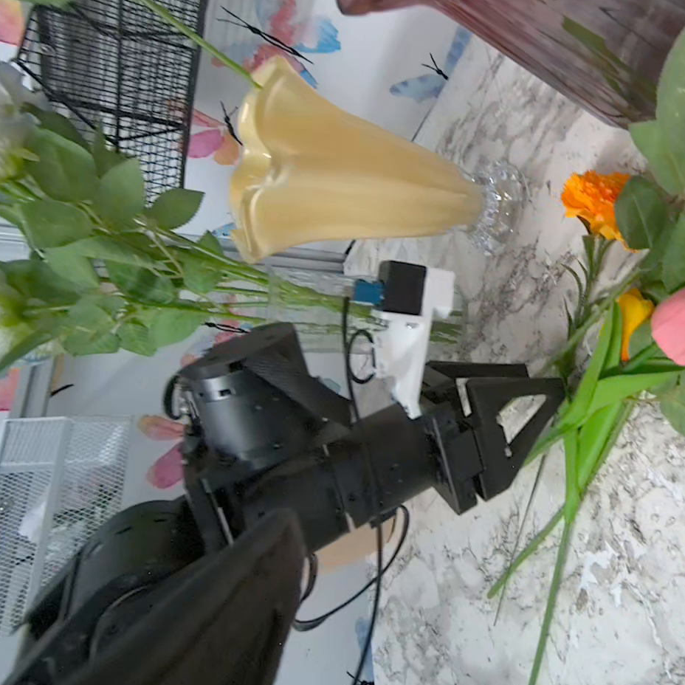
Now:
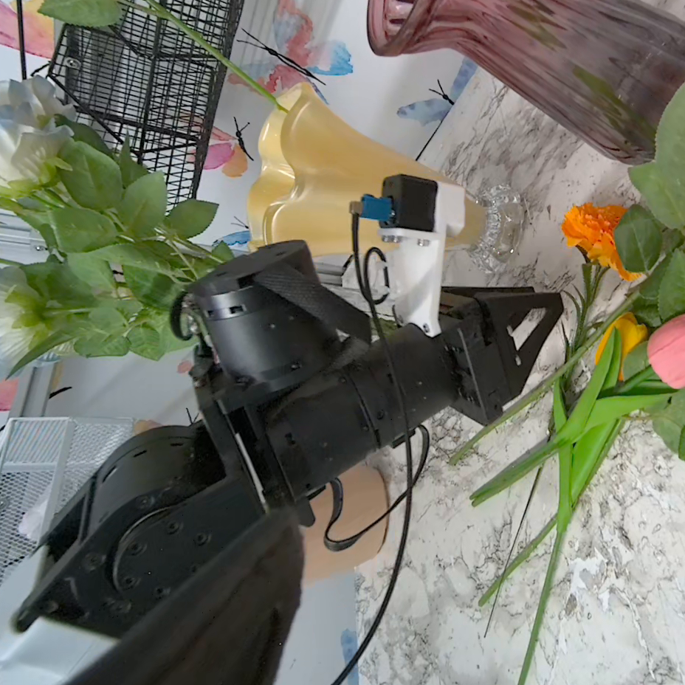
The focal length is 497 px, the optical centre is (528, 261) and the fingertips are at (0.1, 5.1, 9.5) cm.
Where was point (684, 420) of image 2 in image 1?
out of view
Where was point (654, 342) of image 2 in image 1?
[658, 315]
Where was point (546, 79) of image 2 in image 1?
[536, 37]
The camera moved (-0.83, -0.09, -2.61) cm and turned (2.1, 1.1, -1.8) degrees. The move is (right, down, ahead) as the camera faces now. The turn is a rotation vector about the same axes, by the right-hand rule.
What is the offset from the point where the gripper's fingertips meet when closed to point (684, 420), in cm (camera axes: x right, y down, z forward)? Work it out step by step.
In image 1: out of view, so can't triangulate
Estimated depth ≈ 31.2 cm
Right of the camera ≈ 9.8 cm
Down from the camera ≈ 9.3 cm
Offset = (right, down, depth) - fingertips = (9.8, 9.3, 31.2) - (0.1, 5.1, 9.5) = (9.7, 4.2, 21.7) cm
Would the fingertips close on that exact spot? no
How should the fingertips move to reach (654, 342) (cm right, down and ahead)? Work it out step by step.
In image 1: (658, 315)
Lens distortion: small
Without the rotation = (658, 315) rotated by (-2.1, -1.1, 1.8) degrees = (646, 337)
Disparity in x = 646 - 654 = -8 px, too small to triangulate
Estimated depth ≈ 29.1 cm
Right of the camera ≈ 7.4 cm
Down from the camera ≈ 4.4 cm
Offset = (right, down, depth) - fingertips = (7.4, 4.4, 29.1) - (0.1, 5.1, 9.5) = (7.3, -0.7, 19.6) cm
Would the fingertips close on that exact spot? no
